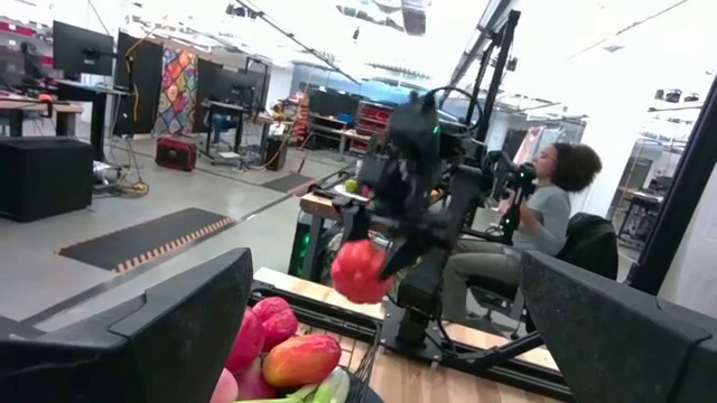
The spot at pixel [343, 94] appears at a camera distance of 5.46 meters.
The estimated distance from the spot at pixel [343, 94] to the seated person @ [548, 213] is 4.21 meters.
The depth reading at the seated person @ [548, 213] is 1.80 meters.
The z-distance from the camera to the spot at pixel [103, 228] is 2.85 meters.
